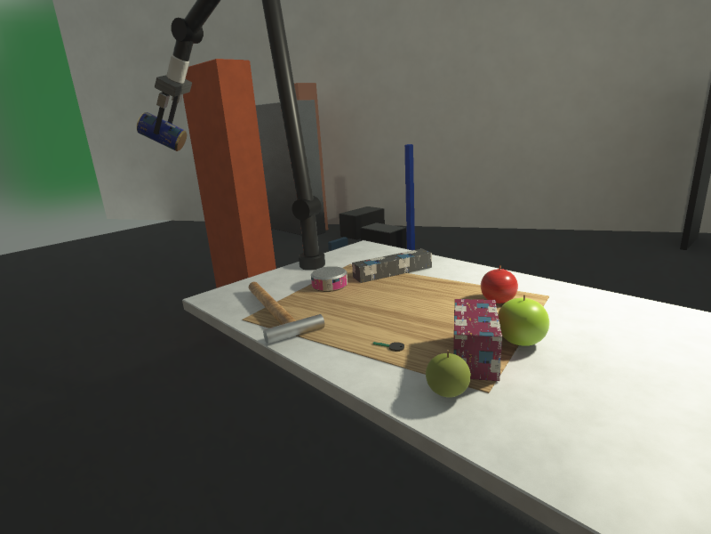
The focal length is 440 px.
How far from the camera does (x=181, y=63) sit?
116.5 cm

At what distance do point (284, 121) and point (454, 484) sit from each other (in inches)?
42.89

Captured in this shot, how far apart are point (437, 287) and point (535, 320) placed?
32.2 centimetres

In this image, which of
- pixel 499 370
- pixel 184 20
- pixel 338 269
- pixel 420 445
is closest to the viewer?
pixel 420 445

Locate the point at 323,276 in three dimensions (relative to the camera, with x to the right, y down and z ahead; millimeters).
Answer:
(-72, 21, 999)

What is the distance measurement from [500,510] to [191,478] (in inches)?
35.42

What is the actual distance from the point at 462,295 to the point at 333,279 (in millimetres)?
285

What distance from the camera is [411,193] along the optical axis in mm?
2413

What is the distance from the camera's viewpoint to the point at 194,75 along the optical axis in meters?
1.994

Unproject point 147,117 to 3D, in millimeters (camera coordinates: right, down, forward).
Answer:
(-589, -422, 1242)

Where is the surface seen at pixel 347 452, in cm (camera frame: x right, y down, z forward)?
(-2.7, 59.0, 139.3)

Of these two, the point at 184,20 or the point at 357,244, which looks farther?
the point at 357,244

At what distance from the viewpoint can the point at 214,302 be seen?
990mm

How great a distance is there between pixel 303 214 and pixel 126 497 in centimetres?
98.0

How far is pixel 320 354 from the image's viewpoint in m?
0.740

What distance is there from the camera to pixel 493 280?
85.7cm

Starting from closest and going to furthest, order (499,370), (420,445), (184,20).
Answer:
1. (420,445)
2. (499,370)
3. (184,20)

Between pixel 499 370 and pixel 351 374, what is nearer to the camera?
pixel 499 370

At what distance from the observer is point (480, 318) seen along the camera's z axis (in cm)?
66.7

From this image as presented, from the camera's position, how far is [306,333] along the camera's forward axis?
0.813 metres

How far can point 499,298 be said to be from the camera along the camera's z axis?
858 millimetres

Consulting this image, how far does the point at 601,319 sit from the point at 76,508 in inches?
57.03

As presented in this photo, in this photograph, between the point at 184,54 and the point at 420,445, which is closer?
the point at 420,445
